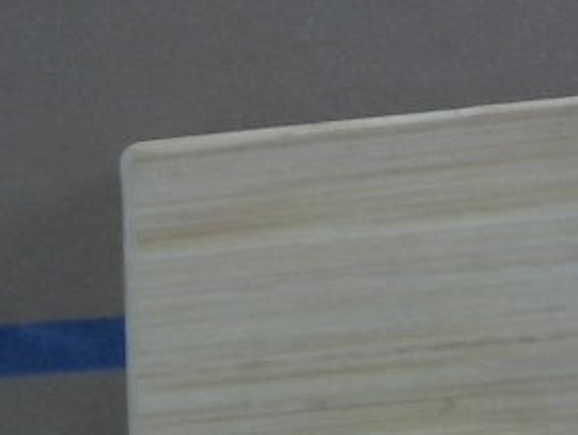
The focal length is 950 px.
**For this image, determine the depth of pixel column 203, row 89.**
It's about 19.7 centimeters away.

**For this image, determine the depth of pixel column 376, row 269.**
It's about 17.2 centimeters away.

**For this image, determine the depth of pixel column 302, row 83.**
It's about 19.4 centimeters away.

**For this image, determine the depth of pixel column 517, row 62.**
It's about 18.9 centimeters away.

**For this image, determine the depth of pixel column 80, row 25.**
It's about 20.2 centimeters away.

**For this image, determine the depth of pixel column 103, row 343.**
It's about 19.4 centimeters away.

